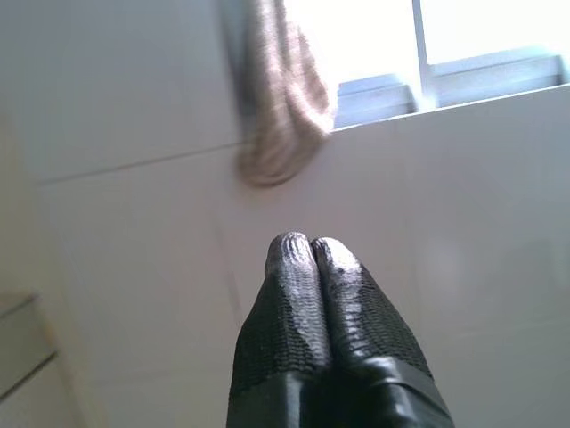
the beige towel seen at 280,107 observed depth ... 14 inches.
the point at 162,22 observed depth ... 15 inches.
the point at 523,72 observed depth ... 17 inches.
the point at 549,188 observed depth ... 15 inches.
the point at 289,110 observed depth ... 14 inches.
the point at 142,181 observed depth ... 16 inches.
